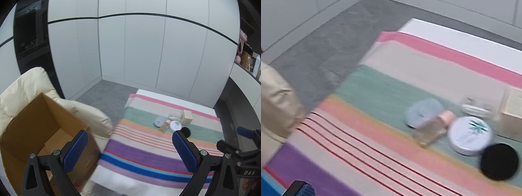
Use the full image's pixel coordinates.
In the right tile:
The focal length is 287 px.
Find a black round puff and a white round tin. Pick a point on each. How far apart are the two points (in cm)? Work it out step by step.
Black round puff: pixel (498, 162), depth: about 35.8 cm
White round tin: pixel (471, 135), depth: about 37.7 cm
Offset across the image: about 4.6 cm
Depth offset = 37.7 - 35.8 = 1.9 cm
Distance = sqrt(offset across the image^2 + depth offset^2) = sqrt(4.6^2 + 1.9^2) = 5.0 cm
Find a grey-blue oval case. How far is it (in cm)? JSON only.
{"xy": [421, 111], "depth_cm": 41.1}
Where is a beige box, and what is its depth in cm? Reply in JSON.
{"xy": [518, 107], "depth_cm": 36.2}
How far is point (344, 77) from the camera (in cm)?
114.9
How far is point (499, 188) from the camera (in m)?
0.34
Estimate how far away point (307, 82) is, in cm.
114.1
